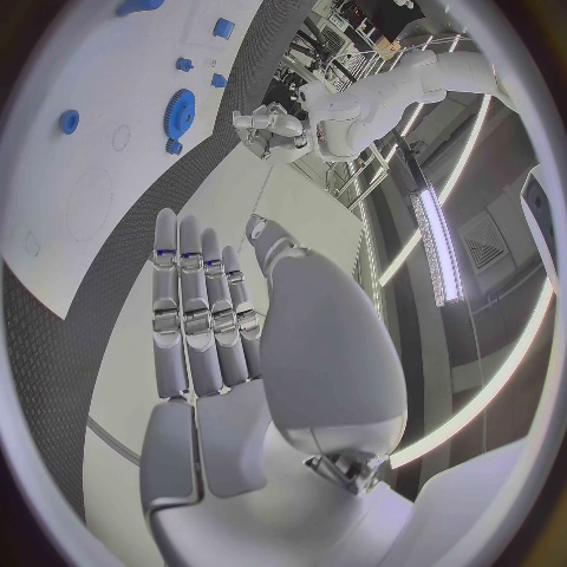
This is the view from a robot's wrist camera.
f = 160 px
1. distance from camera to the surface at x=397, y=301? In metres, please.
2.048 metres
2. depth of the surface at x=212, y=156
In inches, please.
15.7 inches
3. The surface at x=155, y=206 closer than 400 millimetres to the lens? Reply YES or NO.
YES
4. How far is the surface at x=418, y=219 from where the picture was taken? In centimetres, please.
46.5 centimetres
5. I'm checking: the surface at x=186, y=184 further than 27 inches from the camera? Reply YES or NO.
NO
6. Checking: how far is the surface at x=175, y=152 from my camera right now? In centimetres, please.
18.7 centimetres
